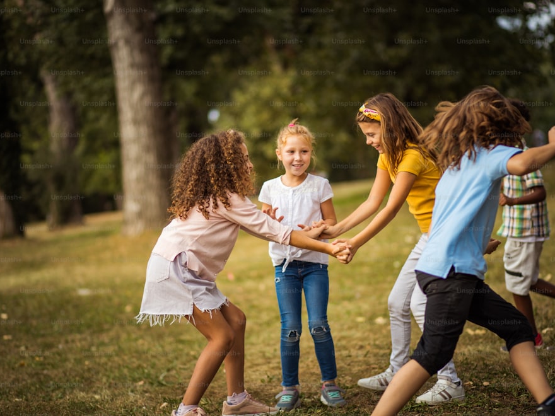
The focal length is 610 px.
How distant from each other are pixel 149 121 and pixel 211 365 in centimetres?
1058

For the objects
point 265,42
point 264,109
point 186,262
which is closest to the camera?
point 186,262

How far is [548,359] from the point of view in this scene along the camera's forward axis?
461cm

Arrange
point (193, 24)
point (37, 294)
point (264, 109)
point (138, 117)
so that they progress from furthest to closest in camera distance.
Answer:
point (264, 109) → point (193, 24) → point (138, 117) → point (37, 294)

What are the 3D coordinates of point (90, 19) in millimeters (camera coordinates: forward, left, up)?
(15903, 4840, 4891)

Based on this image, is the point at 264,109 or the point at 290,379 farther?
the point at 264,109

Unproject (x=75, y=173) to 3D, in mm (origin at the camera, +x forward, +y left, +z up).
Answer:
(22415, 7348, 1254)

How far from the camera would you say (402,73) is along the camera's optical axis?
1826 centimetres

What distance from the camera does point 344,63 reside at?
17980 millimetres

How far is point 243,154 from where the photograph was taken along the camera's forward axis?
410 centimetres

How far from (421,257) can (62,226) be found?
23644 mm

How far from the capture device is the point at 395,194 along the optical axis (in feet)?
12.8

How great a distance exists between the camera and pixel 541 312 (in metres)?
6.10

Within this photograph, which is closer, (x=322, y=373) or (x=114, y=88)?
(x=322, y=373)

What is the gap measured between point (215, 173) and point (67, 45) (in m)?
14.5

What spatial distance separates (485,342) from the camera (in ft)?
18.4

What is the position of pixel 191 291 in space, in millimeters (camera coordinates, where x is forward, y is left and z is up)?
(3816, 536, -521)

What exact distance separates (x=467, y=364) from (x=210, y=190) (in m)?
2.59

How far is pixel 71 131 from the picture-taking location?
80.8 feet

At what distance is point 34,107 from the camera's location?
27312mm

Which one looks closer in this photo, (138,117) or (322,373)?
(322,373)

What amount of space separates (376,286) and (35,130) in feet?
82.8

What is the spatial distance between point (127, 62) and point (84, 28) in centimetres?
371
